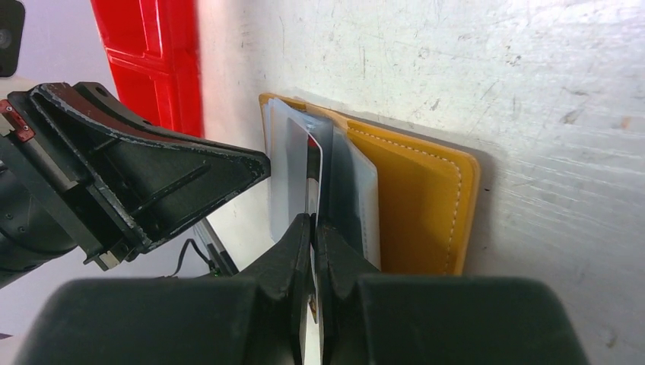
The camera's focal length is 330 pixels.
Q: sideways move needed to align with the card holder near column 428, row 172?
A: right by 3.7 cm
